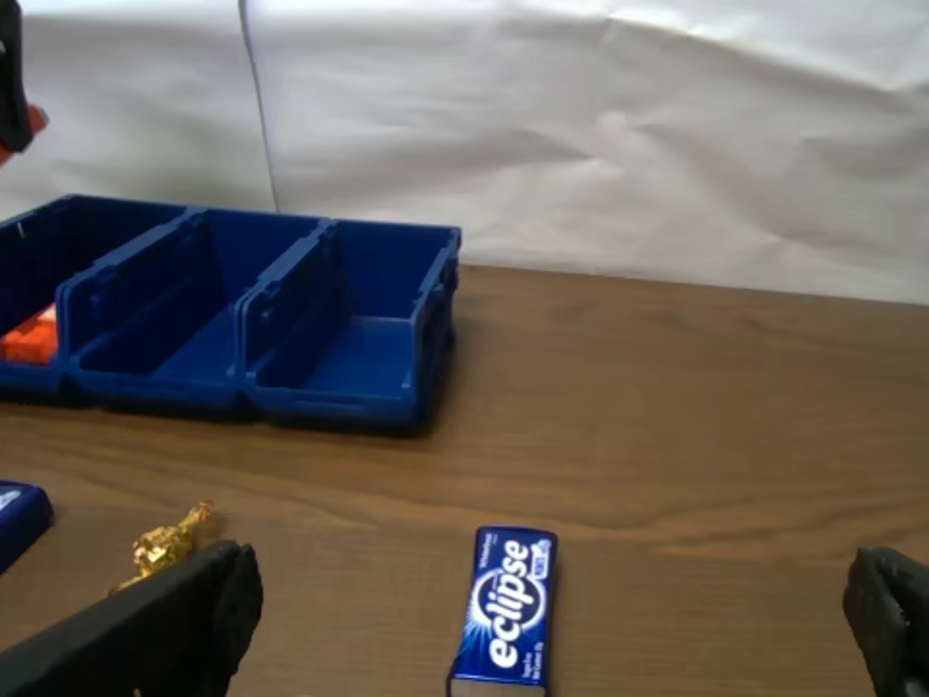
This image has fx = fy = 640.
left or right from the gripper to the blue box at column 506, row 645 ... left
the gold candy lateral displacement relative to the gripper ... 18.0 cm to the left
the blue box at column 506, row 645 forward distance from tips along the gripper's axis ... 9.0 cm
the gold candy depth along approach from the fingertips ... 13.2 cm
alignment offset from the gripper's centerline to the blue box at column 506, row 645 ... 2.3 cm to the left; 14.3 cm down
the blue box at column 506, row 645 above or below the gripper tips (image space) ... below
